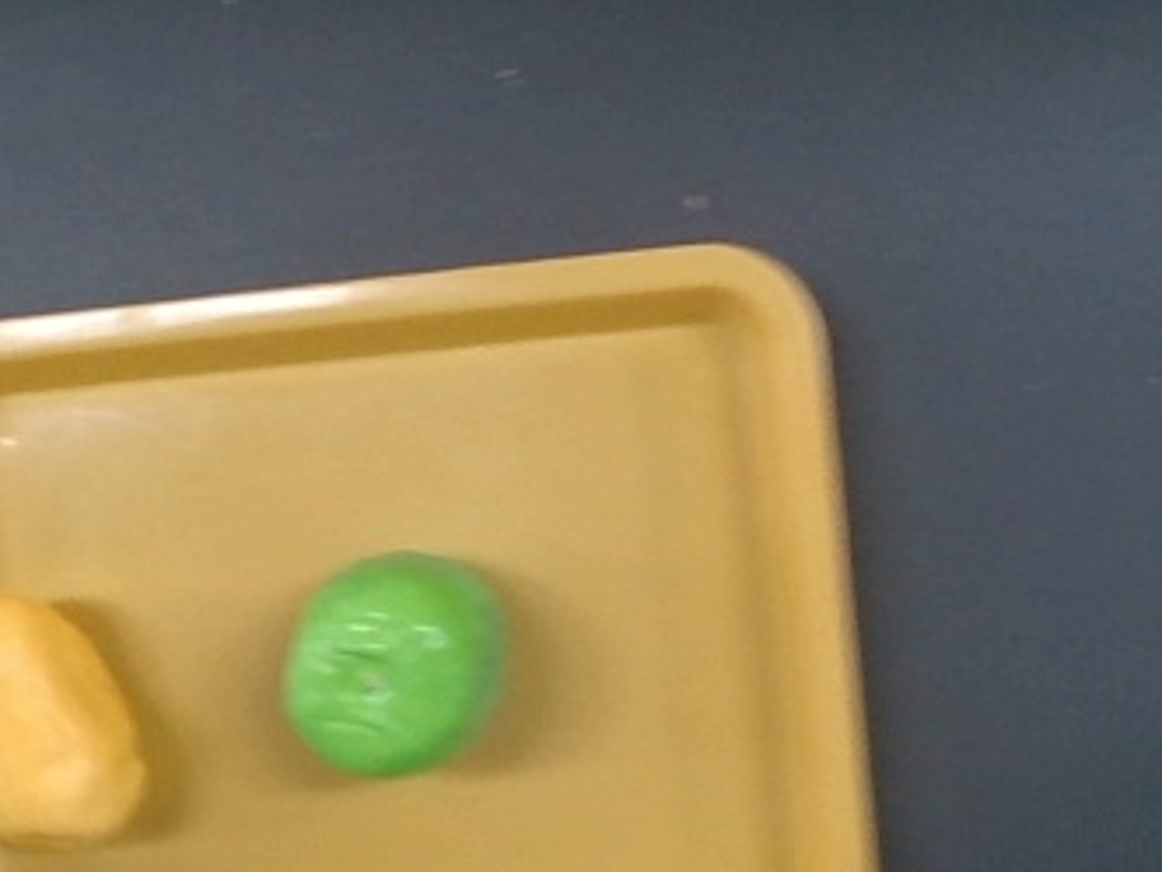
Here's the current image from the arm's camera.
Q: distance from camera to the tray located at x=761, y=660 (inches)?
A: 18.7 in from the camera.
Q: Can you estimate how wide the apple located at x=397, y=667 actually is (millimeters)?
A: Around 71 mm, I'd say.
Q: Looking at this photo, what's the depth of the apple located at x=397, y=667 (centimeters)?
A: That's 42.5 cm.
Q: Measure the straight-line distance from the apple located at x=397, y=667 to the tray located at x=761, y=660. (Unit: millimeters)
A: approx 133 mm
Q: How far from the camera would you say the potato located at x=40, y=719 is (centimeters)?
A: About 44.8 cm.
